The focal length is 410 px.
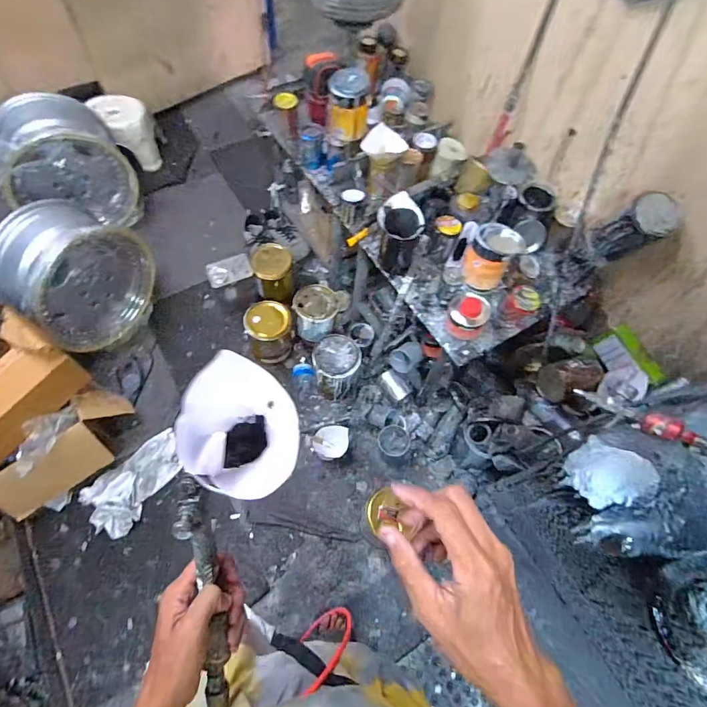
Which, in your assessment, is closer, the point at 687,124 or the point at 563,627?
the point at 687,124

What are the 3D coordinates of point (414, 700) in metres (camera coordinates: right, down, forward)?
(0.081, 0.468, 0.546)

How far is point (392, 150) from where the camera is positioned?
1150 millimetres

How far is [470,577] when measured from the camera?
286 millimetres

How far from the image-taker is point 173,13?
1.94 meters

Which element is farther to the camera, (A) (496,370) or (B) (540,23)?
(A) (496,370)

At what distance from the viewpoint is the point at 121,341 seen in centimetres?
152.2

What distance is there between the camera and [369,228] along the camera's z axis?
1.18 meters

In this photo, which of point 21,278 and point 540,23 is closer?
point 540,23

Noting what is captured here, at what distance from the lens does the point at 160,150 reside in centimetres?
200.9

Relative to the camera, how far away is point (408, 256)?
109.0cm

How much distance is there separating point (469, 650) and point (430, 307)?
86.6 cm

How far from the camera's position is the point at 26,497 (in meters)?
1.20

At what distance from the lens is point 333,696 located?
1.401 feet

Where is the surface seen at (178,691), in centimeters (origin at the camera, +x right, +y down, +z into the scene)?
(-15.1, 29.1, 34.1)

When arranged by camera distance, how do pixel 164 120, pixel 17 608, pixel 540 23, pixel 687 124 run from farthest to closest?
pixel 164 120
pixel 17 608
pixel 540 23
pixel 687 124

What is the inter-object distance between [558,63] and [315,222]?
0.87 metres

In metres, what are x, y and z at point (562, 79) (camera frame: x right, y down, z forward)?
(0.495, -0.649, 1.024)

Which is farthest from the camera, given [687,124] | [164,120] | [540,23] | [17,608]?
[164,120]

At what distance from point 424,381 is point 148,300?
1090 mm

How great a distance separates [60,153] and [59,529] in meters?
1.29

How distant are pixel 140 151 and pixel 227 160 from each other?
42.0cm

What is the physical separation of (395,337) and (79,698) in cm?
137.5
